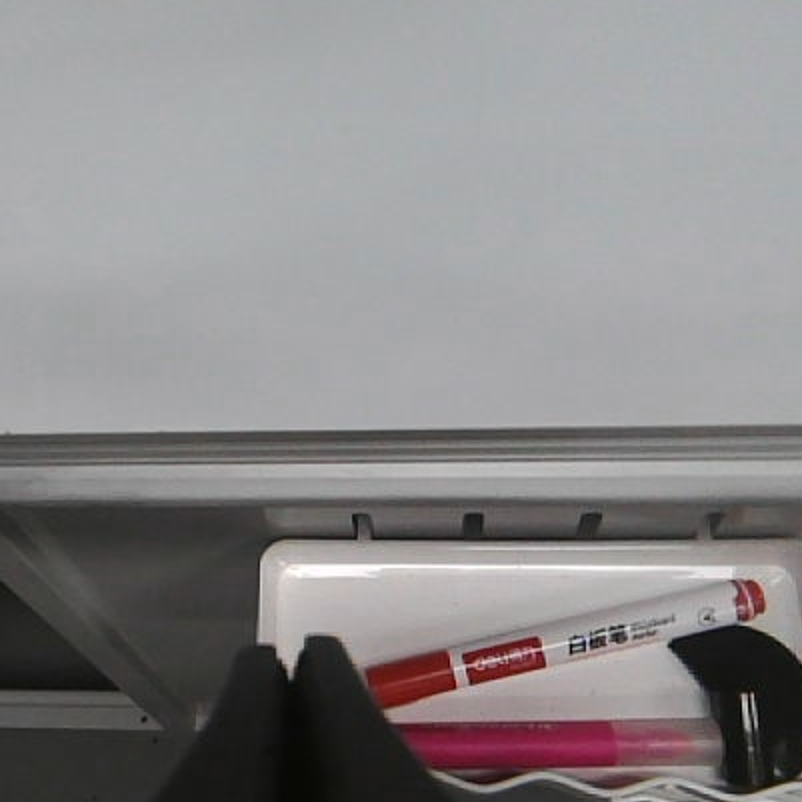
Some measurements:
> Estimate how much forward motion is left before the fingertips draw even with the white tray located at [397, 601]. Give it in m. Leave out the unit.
0.228
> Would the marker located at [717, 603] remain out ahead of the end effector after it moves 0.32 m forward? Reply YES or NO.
NO
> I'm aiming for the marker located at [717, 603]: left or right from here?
right
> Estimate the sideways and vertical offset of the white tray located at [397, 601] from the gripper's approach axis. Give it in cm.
right 4.1 and down 11.3
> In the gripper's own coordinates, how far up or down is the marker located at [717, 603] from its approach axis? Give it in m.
down 0.102
